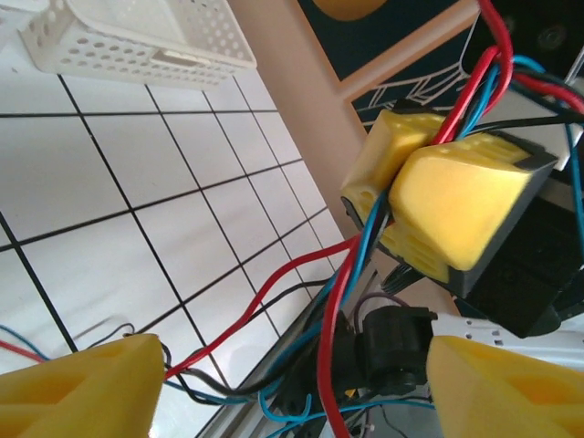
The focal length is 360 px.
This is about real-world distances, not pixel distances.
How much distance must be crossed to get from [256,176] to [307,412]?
31.3cm

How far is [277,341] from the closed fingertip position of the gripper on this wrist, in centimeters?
34.8

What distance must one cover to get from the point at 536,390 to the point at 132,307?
29.4cm

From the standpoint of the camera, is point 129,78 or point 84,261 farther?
point 129,78

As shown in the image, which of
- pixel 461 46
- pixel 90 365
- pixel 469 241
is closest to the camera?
pixel 90 365

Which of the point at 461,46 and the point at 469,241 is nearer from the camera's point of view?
the point at 469,241

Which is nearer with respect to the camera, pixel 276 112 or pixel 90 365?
pixel 90 365

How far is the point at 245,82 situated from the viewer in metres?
0.611

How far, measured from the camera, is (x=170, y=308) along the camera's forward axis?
0.328 meters

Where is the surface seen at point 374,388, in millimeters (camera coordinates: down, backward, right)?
(182, -392, 92)

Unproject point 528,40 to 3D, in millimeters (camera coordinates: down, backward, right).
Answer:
(-71, -141, 94)

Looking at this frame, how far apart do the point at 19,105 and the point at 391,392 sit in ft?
1.436

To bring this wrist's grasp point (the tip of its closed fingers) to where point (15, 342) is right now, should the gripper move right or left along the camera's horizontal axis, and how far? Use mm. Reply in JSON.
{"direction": "left", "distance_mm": 178}

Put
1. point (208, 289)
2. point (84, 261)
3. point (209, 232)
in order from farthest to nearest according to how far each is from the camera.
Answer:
1. point (209, 232)
2. point (208, 289)
3. point (84, 261)

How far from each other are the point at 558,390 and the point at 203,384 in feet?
1.014

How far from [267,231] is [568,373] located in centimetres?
43.3

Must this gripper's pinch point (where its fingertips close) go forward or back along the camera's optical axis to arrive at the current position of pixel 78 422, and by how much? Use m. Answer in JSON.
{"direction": "back", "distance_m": 0.035}

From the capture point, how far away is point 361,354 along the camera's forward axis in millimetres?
414

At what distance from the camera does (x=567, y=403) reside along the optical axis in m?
0.062

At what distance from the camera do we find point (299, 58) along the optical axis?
68.9 centimetres

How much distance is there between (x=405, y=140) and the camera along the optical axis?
9.9 centimetres

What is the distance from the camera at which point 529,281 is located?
143 mm

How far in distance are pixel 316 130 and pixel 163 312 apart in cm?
49.7

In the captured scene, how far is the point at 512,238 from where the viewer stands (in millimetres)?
147

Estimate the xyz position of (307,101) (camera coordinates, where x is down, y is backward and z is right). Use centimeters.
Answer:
(-23.3, -70.4, 3.5)

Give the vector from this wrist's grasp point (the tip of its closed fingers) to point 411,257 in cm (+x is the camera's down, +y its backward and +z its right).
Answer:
(-2.1, -3.8, 4.3)

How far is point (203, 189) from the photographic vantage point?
0.426m
